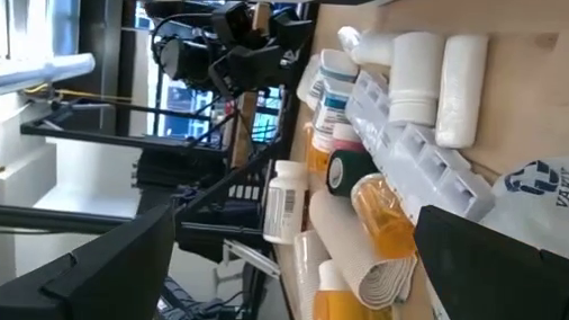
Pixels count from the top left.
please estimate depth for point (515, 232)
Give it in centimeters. 17.1 cm.
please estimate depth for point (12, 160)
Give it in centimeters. 335.7 cm.
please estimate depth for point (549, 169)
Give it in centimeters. 17.7 cm.
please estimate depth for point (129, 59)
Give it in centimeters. 421.4 cm.
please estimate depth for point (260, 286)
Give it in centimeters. 86.7 cm.
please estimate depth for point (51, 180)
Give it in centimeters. 381.6 cm.
